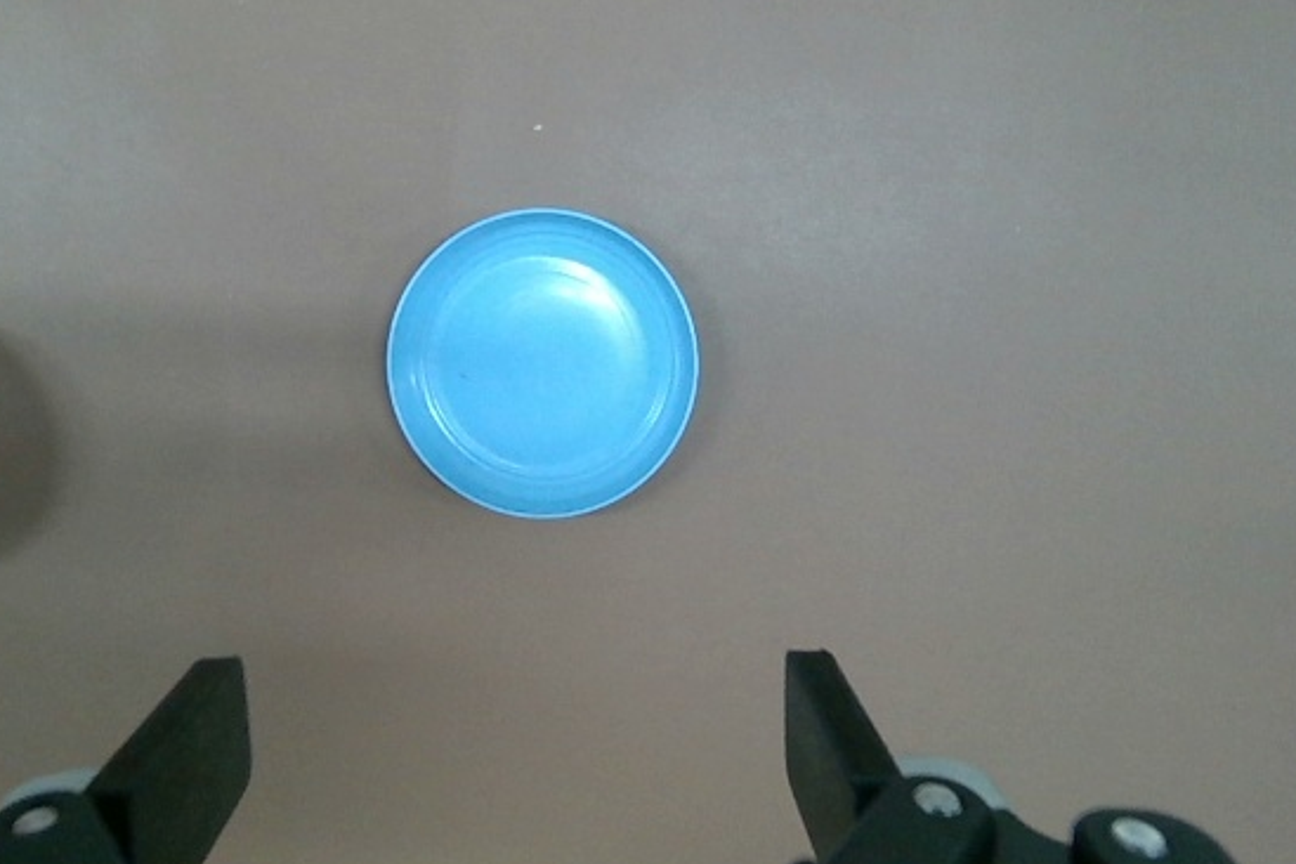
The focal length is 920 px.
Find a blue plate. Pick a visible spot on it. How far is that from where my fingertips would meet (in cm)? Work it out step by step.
Where the fingertips would meet: pixel (517, 669), depth ≈ 16.4 cm
Blue plate: pixel (541, 367), depth ≈ 59.3 cm
Ahead = object depth − fingertip depth = 59.3 − 16.4 = 42.9 cm
Right of the fingertips ≈ -1.2 cm
Down from the fingertips ≈ -4.0 cm
Straight-line distance = √(ahead² + right² + down²) = √(42.9² + (-1.2)² + (-4.0)²) = 43.1 cm
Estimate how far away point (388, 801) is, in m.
0.63
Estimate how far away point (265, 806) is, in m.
0.63
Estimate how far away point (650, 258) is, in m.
0.58
